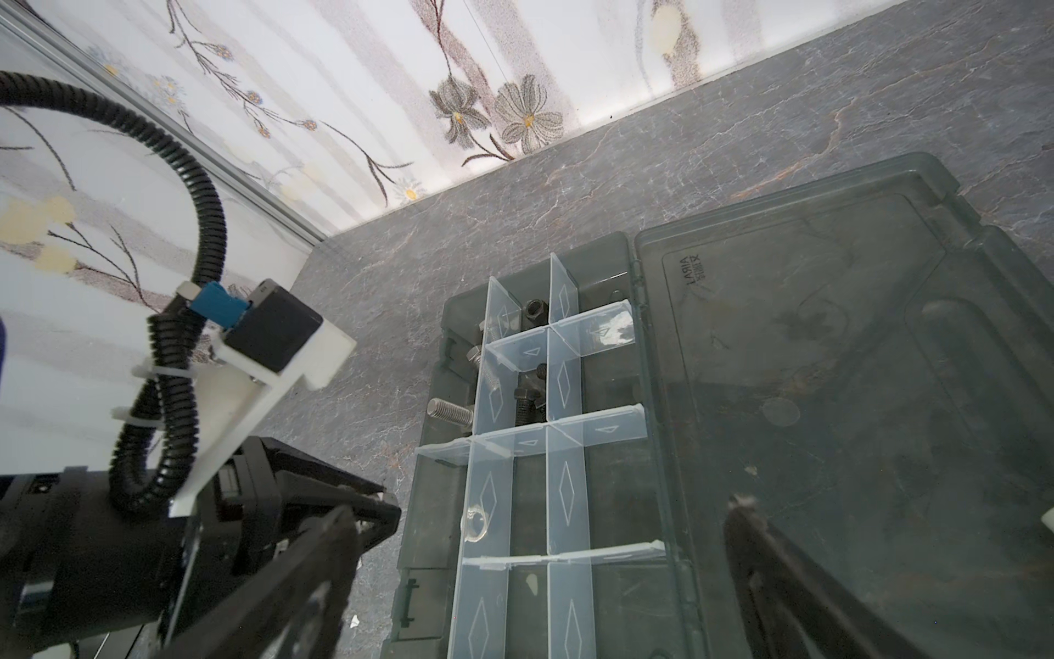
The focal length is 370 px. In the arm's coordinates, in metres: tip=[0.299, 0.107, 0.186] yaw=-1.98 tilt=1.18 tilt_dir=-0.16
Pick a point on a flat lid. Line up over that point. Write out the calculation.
Flat lid: pixel (856, 354)
Spot straight below the gripper: (667, 575)
Error right in the picture ≈ 0.124 m
Error up in the picture ≈ 0.104 m
Picture right, in the arm's axes = (cos(yaw), sin(yaw)) = (cos(-1.98), sin(-1.98)) = (-0.398, -0.917)
Picture up, in the arm's axes = (-sin(yaw), cos(yaw)) = (0.917, -0.398)
Move = error right · picture right + error up · picture up = 0.124 · (-0.398, -0.917) + 0.104 · (0.917, -0.398) = (0.046, -0.155) m
Goal = tip + move = (0.299, 0.107) + (0.046, -0.155) = (0.345, -0.048) m
Length of the move = √(0.046² + (-0.155)²) = 0.162 m
Lined up already (within 0.02 m)? 0.162 ≥ 0.02, so no
